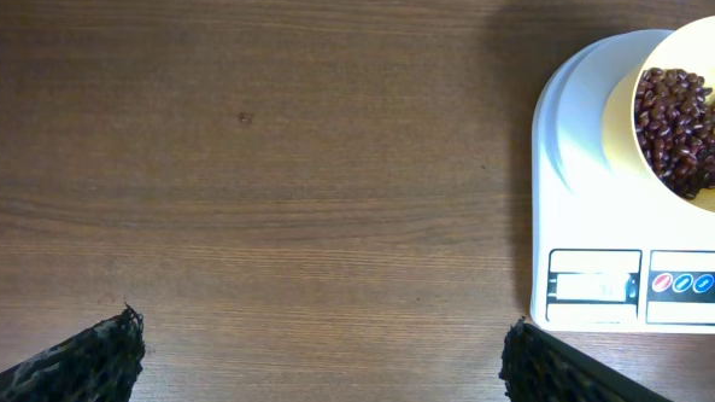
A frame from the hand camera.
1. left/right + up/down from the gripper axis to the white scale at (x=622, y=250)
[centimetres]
To center the white scale at (x=622, y=250) on the tool axis, the gripper moves 21.6 cm right and 8.4 cm down.
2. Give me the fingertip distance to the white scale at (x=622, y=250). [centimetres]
The distance separating the white scale at (x=622, y=250) from the fingertips is 28.8 cm.
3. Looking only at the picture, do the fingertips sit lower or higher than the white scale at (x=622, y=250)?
The fingertips are lower in the picture.
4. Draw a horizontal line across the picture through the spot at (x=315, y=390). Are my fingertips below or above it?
The fingertips appear above the spot at (x=315, y=390) in the picture.
